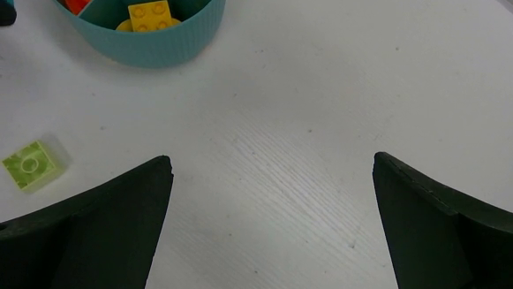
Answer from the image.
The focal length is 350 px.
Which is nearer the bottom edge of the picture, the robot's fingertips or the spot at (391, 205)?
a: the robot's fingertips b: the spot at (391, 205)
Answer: b: the spot at (391, 205)
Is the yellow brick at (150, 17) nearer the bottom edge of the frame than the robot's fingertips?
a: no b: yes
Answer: a: no
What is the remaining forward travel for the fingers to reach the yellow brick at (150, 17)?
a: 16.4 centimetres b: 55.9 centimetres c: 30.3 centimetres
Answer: a: 16.4 centimetres
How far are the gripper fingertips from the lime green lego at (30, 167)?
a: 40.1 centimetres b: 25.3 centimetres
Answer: b: 25.3 centimetres
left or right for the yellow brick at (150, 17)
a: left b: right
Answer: a: left
